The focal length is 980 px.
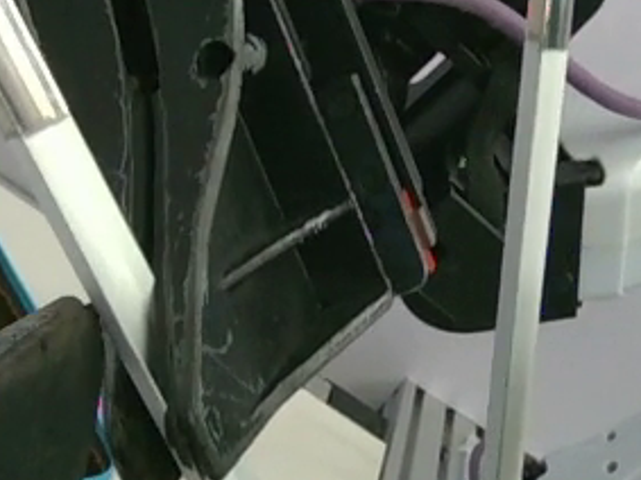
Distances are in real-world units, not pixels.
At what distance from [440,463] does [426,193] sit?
0.47m

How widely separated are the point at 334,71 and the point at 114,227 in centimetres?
8.0

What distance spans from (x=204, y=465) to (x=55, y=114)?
58 mm

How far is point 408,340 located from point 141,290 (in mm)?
641

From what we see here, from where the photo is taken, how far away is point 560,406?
2.580 feet

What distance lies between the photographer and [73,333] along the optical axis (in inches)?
5.49

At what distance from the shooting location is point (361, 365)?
80.4 centimetres

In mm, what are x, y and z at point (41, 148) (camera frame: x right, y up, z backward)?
(-40, 14, -146)

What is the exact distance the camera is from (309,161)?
0.694 ft

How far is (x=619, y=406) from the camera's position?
776mm

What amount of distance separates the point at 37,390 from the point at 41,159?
0.123 ft

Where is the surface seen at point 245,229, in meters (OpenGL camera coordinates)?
(-0.014, 0.002, -0.193)

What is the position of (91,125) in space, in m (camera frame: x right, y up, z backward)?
(-0.045, 0.023, -0.196)

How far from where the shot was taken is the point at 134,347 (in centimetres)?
15.6

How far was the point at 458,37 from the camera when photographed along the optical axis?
29.1 centimetres

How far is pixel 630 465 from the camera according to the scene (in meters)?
0.43

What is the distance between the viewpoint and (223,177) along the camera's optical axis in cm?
19.3

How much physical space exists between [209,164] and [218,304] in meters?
0.03

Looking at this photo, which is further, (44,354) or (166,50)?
(166,50)
